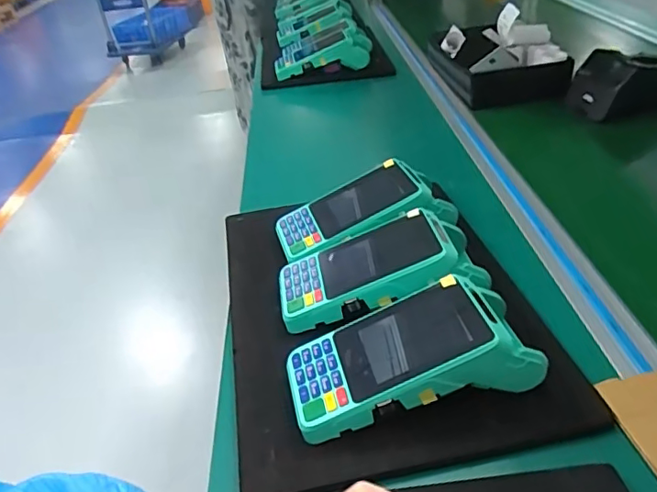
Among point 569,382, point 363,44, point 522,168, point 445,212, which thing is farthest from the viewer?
point 363,44

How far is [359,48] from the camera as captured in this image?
104.1 centimetres

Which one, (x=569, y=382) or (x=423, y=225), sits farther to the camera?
(x=423, y=225)

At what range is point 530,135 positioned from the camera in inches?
33.06

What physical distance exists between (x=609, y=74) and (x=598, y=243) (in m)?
0.265

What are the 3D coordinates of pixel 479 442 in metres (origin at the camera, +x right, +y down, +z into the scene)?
(0.100, 0.131, 0.357)

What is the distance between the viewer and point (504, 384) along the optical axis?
1.211ft

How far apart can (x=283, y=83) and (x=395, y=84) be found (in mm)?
214

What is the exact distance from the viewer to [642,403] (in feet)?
1.202

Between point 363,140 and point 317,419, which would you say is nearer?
point 317,419

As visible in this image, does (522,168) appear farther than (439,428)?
Yes

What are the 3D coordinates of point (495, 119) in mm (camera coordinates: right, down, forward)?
(265, -199, 850)

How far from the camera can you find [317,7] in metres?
1.342

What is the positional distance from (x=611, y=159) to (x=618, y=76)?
117mm

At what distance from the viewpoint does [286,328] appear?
1.484ft

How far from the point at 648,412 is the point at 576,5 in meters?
1.525

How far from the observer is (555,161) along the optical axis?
834 millimetres

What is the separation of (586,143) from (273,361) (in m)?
0.627

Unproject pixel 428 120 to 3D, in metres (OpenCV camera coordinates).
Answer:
(0.159, -0.200, 0.860)

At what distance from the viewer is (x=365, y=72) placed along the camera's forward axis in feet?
3.429

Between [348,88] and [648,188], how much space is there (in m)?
0.550

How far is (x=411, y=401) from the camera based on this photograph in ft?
1.170

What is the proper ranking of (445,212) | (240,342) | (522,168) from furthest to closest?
1. (522,168)
2. (445,212)
3. (240,342)
